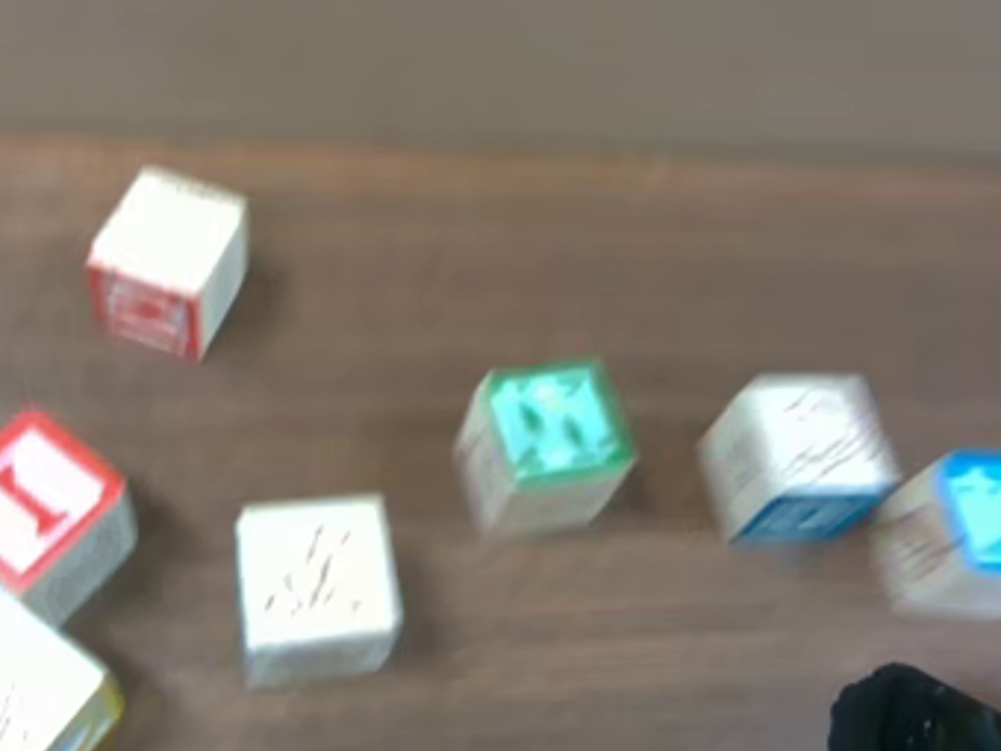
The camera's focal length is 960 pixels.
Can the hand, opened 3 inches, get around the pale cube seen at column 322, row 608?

Yes.

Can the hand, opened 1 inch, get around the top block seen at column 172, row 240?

No.

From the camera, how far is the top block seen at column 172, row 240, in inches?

9.6 inches.

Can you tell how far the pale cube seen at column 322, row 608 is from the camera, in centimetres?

19.6 centimetres.

